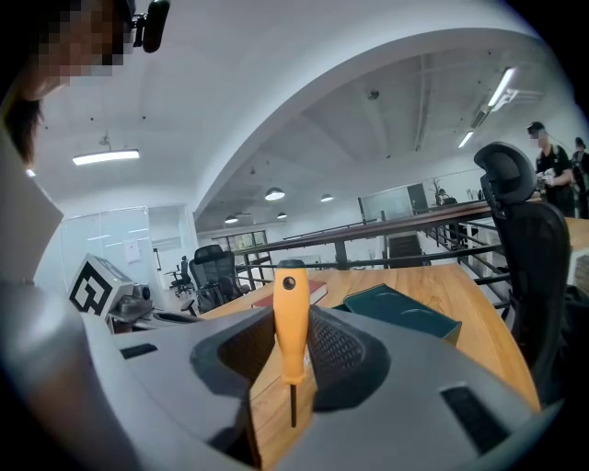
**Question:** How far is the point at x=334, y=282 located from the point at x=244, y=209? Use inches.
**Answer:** 225.9 inches

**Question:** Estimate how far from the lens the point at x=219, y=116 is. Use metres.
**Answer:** 1.561 metres

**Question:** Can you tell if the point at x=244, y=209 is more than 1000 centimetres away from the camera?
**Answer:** Nope

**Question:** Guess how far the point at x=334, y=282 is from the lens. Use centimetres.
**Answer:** 65.2 centimetres

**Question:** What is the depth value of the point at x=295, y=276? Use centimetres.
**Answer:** 10.3 centimetres

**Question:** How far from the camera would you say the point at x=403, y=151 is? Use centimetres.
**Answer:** 372.8 centimetres

